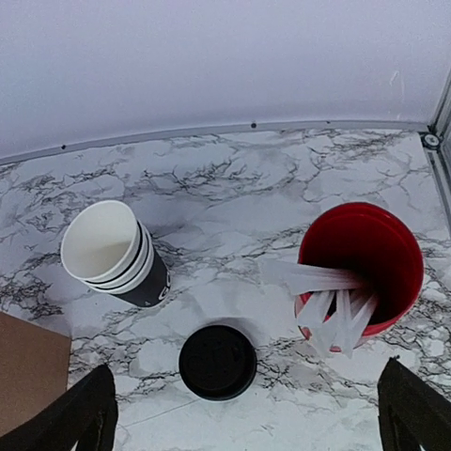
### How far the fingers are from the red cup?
23.7 cm.

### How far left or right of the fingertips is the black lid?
2.9 cm left.

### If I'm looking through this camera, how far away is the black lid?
33.4 cm.

